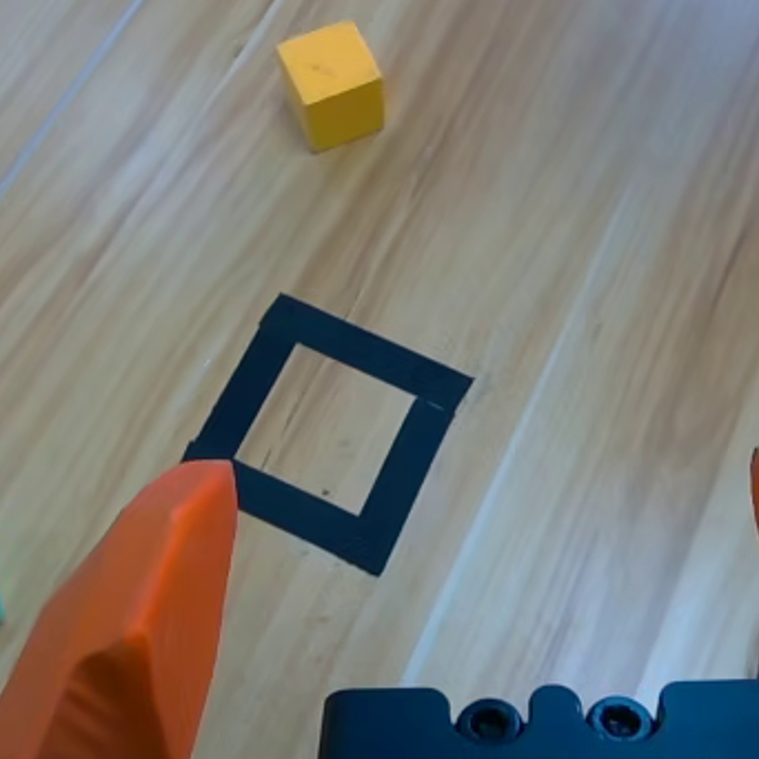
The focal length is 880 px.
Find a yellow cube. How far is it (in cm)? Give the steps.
Pixel: (334, 76)
Endpoints: (293, 99), (379, 69)
Size in pixels = sqrt((379 - 293)^2 + (99 - 69)^2) = 91 px
Actual size: about 4.3 cm
Depth = focal length * actual size / size in pixels = 880 * 4.3 / 91 = 41.6 cm
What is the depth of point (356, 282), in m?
0.422
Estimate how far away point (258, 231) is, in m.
0.429
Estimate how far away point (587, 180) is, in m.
0.442
